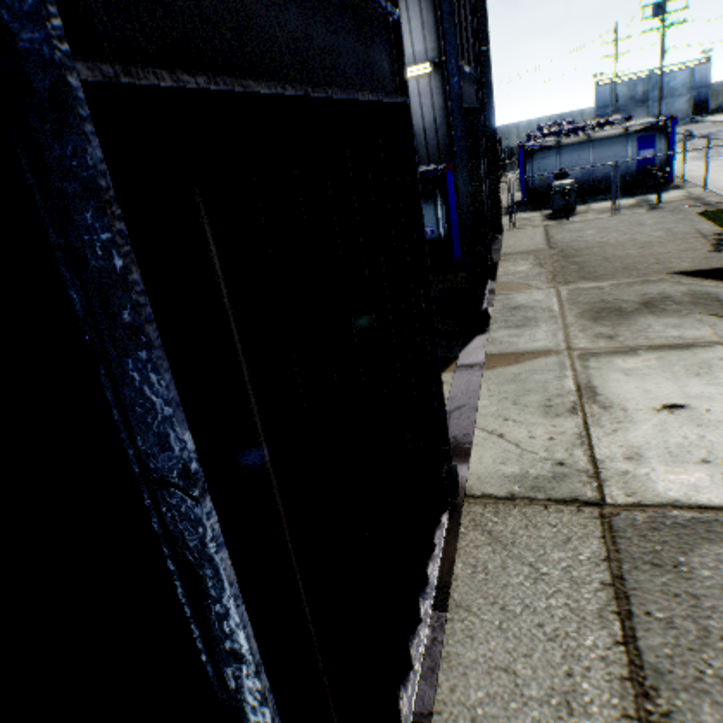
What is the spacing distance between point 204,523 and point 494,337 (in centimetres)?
1040

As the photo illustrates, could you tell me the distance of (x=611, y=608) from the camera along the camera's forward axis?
4949 mm

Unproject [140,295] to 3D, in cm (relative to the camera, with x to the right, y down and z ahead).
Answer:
(-59, -17, 144)

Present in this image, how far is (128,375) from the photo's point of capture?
1.52 m

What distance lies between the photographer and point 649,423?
25.1 feet

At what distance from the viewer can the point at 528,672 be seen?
4465 millimetres

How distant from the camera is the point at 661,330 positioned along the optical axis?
1051 centimetres

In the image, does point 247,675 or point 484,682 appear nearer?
point 247,675

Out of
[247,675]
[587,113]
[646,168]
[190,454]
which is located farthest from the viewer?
[587,113]

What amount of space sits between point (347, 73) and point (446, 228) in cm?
1454

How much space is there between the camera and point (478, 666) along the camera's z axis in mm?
4557

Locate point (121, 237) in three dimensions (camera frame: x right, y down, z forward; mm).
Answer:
(-619, -317, 1382)

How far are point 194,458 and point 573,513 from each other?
552 cm

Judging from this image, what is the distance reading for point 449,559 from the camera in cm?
569

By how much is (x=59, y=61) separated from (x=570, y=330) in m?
11.1

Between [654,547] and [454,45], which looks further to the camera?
[454,45]

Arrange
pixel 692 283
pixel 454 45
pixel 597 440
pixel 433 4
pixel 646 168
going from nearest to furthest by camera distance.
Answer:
1. pixel 597 440
2. pixel 454 45
3. pixel 692 283
4. pixel 433 4
5. pixel 646 168

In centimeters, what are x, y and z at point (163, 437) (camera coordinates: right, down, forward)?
(-59, 23, 158)

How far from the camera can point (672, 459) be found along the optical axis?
684 cm

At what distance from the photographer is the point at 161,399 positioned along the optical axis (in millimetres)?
1530

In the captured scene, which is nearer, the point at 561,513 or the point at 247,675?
the point at 247,675

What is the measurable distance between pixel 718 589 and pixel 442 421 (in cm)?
293

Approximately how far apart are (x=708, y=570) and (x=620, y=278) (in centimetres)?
990
